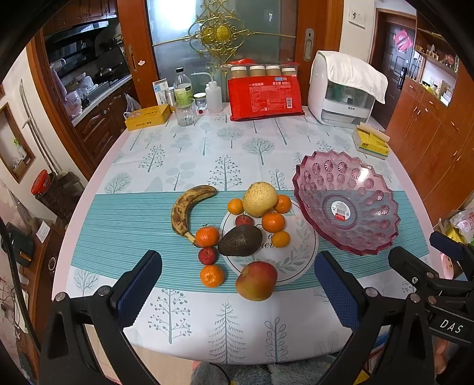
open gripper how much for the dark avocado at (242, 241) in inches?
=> approximately 3.0 in
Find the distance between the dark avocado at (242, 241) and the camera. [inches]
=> approximately 12.2 in
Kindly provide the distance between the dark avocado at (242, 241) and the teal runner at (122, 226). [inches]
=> approximately 11.7 in
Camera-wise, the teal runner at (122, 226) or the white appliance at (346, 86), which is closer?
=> the teal runner
